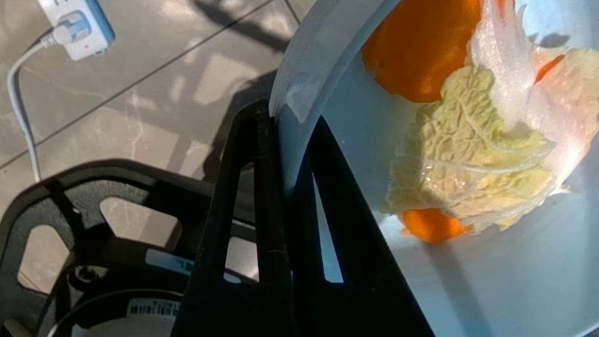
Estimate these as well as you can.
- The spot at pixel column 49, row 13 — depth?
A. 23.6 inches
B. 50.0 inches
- A
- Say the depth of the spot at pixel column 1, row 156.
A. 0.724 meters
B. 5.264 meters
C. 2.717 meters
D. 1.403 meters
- A
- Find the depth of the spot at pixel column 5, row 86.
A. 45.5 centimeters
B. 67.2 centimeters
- B
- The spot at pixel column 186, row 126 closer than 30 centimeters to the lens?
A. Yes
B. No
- B
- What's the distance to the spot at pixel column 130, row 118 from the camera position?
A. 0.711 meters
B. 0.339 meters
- A
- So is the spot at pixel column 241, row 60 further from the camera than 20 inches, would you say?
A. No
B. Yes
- B
